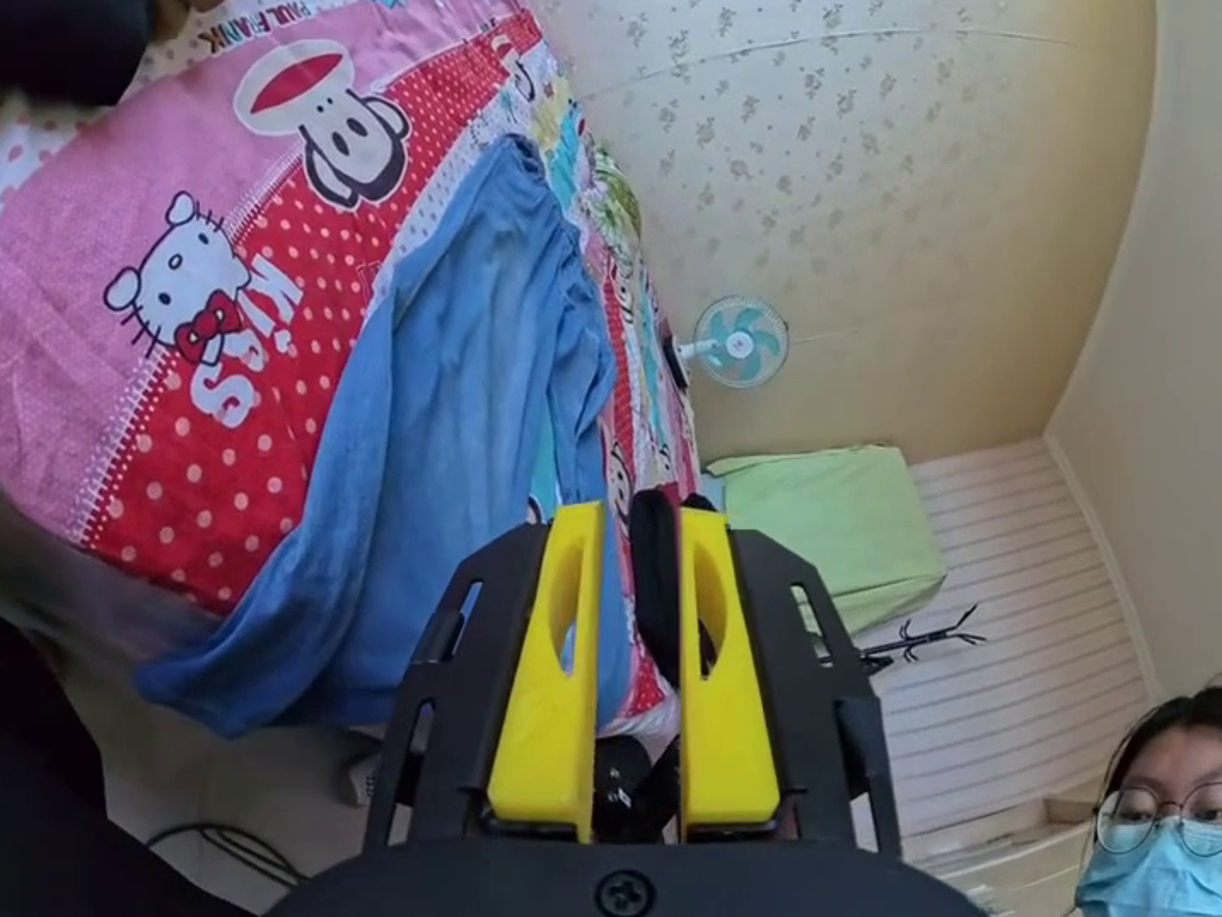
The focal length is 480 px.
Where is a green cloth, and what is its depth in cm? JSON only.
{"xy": [854, 513], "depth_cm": 241.2}
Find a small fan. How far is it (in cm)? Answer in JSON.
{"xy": [739, 342], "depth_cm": 172.3}
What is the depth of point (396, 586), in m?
0.305
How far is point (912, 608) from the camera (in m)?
2.361
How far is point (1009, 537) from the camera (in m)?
2.422
